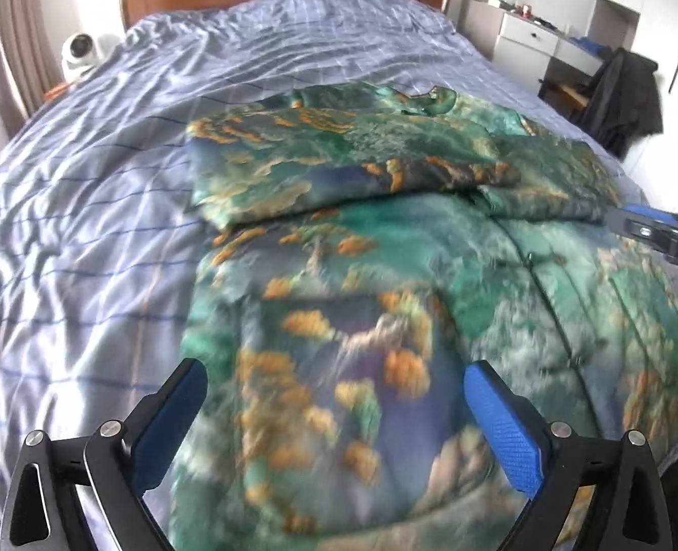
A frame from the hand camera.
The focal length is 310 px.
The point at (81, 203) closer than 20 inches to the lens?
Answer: yes
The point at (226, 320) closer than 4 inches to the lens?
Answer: no
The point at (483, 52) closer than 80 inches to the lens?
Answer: yes
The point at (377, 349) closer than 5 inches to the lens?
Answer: no
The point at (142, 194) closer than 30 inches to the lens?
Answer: yes
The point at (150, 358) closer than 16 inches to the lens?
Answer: yes
